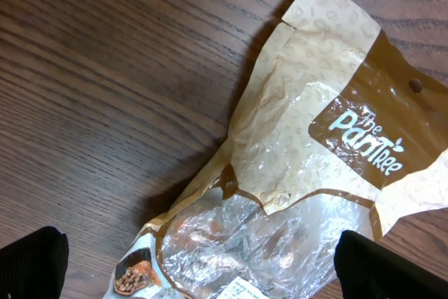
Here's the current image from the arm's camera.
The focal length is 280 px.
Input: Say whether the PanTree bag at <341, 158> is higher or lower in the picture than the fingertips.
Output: Higher
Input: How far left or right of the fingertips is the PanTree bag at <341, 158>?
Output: Right 0.077 m
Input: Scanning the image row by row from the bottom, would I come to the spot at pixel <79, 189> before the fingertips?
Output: No
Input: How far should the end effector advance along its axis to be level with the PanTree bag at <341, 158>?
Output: 0.058 m
